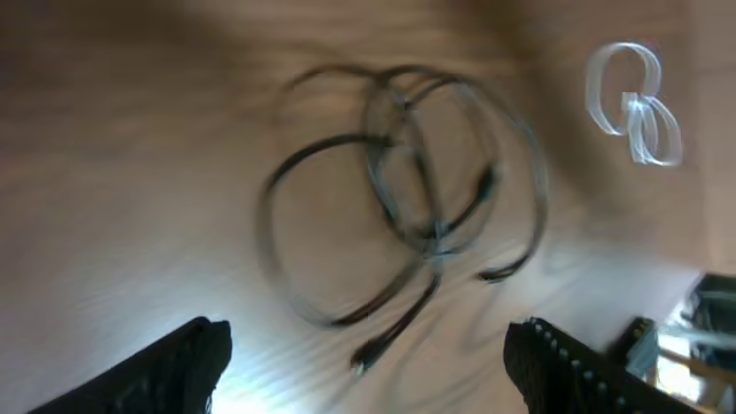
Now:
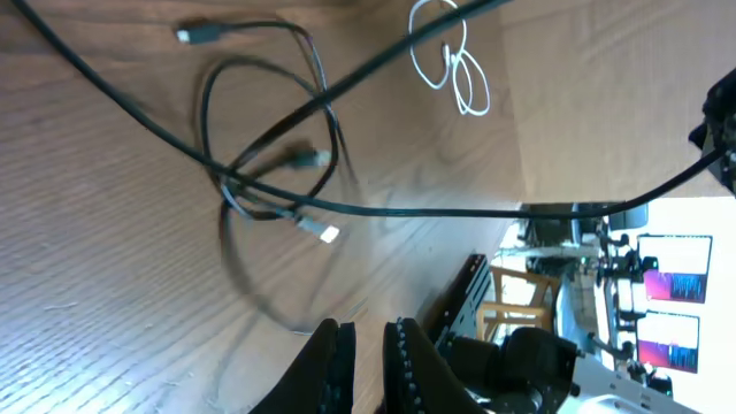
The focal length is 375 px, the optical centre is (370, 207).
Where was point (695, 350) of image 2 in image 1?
out of view
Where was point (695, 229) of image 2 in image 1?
out of view
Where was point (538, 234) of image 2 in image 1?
[713, 316]
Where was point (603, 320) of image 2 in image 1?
out of view
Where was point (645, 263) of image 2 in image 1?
out of view
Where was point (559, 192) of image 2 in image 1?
out of view
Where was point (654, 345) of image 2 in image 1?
out of view
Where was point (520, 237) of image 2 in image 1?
[685, 316]
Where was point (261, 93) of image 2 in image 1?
[463, 127]
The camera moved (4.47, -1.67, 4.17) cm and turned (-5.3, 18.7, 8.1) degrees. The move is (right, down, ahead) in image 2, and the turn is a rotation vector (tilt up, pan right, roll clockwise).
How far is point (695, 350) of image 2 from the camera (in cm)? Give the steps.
In image 1: out of view, so can't triangulate
Depth by eye ≈ 244.1 cm
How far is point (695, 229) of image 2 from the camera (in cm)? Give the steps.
In image 1: out of view, so can't triangulate
Depth by eye ≈ 219.1 cm
